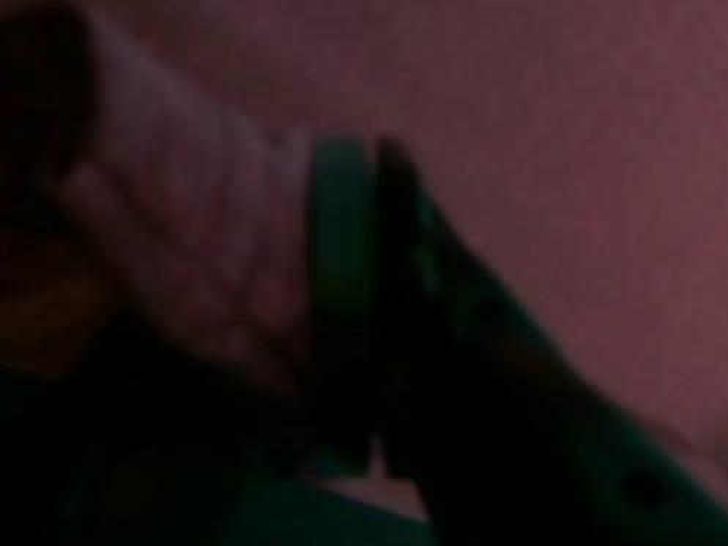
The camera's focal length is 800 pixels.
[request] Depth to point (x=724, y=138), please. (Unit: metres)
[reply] 0.380 metres
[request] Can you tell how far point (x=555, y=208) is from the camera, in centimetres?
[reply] 29.9 centimetres
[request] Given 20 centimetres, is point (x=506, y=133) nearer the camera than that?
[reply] nope
